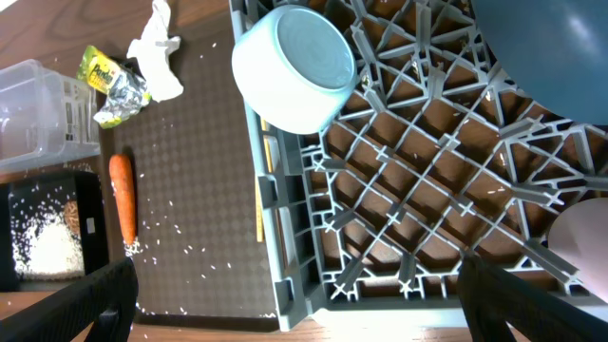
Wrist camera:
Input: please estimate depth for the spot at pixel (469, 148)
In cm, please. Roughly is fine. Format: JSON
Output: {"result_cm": 30}
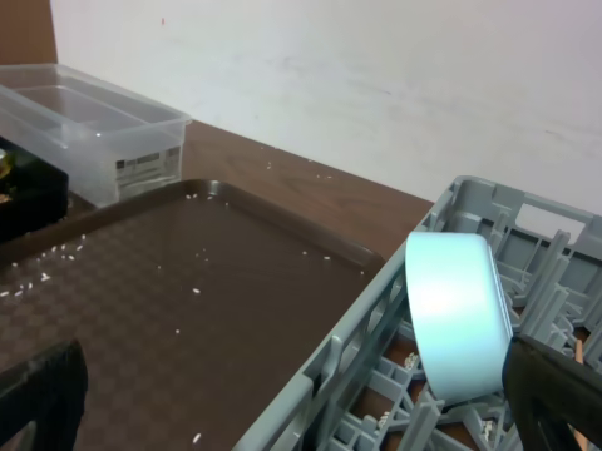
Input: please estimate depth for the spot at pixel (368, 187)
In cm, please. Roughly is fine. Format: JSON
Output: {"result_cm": 63}
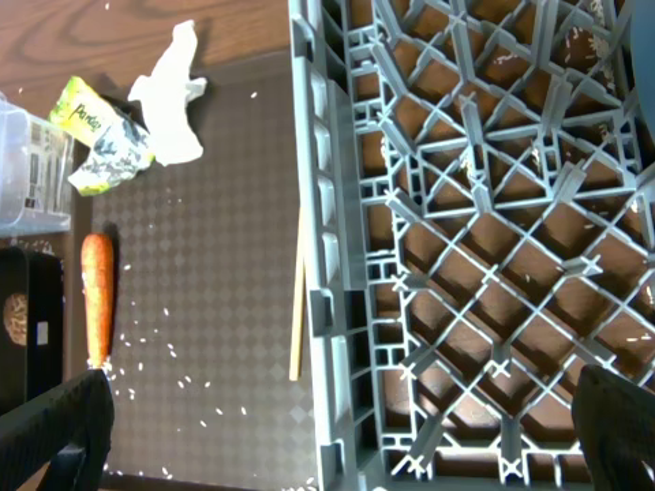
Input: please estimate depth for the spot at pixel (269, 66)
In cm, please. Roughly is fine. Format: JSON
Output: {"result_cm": 42}
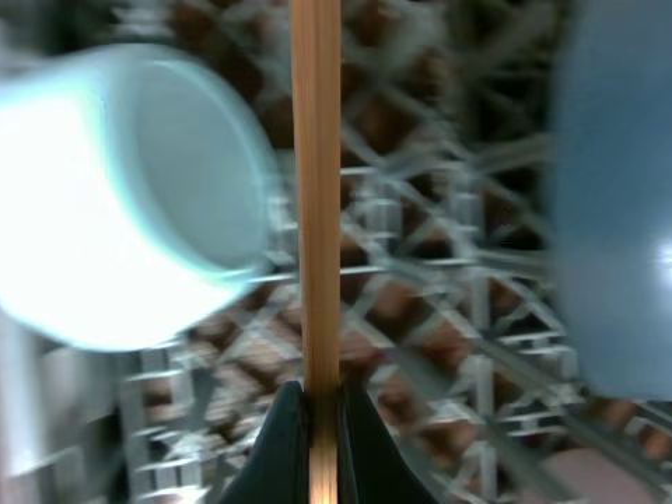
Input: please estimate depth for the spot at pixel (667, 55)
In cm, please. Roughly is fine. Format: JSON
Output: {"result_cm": 13}
